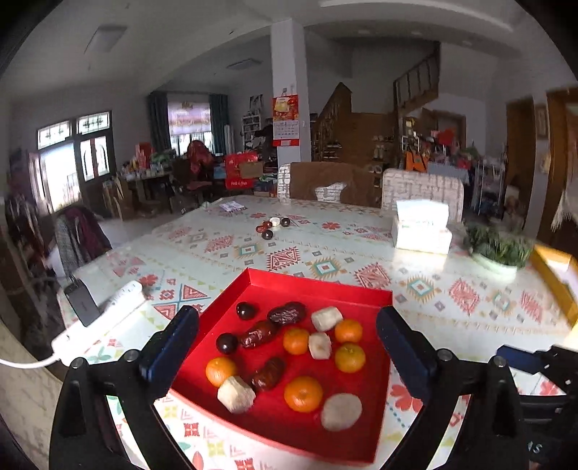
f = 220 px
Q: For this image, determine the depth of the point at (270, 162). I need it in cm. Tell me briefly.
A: The depth of the point at (270, 162) is 285.0 cm.
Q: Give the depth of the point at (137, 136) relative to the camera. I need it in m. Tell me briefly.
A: Measured from the camera, the point at (137, 136) is 3.975 m away.
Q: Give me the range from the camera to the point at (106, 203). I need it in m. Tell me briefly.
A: The camera sees the point at (106, 203) at a depth of 3.459 m.
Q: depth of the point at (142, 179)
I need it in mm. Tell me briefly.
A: The point at (142, 179) appears at a camera distance of 3428 mm.
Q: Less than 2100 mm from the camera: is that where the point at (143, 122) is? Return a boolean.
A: false
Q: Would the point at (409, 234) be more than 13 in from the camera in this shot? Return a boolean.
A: true
